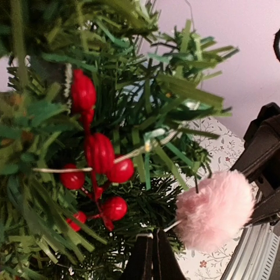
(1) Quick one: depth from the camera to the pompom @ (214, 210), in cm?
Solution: 10.0
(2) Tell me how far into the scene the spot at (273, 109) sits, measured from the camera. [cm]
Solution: 14.0
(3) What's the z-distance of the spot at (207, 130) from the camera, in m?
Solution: 0.645
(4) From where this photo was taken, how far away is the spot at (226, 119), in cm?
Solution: 72.9
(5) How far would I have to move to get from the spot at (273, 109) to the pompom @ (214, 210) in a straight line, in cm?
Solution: 10.4
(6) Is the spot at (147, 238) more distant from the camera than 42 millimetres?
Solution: yes
